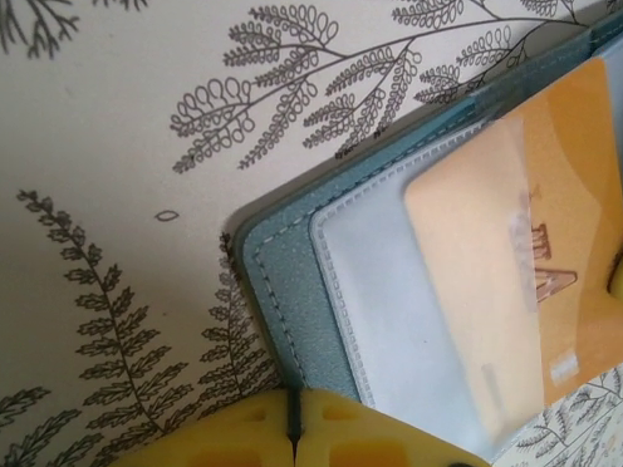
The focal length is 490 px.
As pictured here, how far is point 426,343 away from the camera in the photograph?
0.107m

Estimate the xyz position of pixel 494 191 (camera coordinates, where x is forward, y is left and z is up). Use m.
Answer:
(0.104, -0.038, 0.009)

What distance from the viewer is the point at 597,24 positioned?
12.6cm

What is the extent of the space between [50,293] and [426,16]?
0.077 metres

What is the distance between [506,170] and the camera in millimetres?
103

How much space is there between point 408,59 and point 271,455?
70 mm

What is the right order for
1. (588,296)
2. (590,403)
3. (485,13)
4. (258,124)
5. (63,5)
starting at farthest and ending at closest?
(590,403) → (588,296) → (485,13) → (258,124) → (63,5)

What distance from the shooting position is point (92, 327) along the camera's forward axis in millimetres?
66

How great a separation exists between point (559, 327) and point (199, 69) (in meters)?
0.113

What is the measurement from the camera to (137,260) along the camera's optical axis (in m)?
0.067

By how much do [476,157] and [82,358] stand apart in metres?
0.079

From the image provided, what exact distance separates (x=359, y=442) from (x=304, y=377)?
0.023 meters

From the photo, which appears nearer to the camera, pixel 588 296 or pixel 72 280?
pixel 72 280

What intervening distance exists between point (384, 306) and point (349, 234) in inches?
0.74

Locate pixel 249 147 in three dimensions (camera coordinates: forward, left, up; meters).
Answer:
(0.073, 0.009, 0.013)

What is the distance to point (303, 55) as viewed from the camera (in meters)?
0.075

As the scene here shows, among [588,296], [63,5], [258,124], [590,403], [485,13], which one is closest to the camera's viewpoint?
[63,5]

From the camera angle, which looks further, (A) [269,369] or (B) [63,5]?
(A) [269,369]

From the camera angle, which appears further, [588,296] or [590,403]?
[590,403]

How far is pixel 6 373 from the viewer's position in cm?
6.0

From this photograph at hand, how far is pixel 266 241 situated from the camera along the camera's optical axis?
7.8cm

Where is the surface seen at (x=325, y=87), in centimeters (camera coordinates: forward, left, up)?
(7.9, -0.2, 2.4)

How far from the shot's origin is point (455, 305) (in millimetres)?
108
